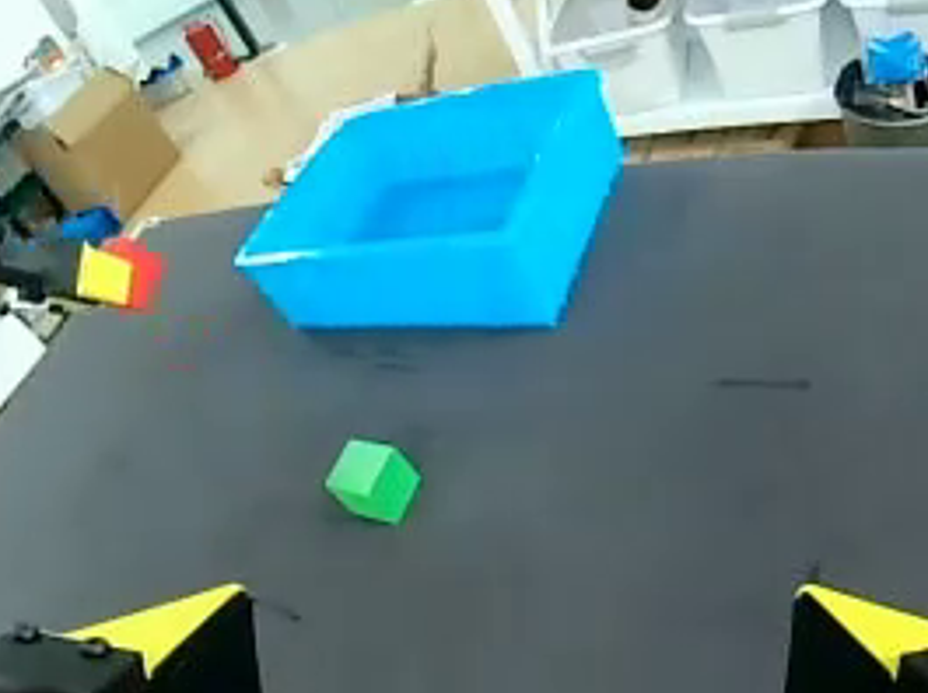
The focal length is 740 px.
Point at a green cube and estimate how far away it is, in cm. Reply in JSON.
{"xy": [376, 474], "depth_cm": 35.3}
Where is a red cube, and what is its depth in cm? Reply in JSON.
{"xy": [141, 274], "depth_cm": 32.5}
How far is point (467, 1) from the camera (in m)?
3.212
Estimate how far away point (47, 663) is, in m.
0.064
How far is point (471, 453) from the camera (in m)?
0.379
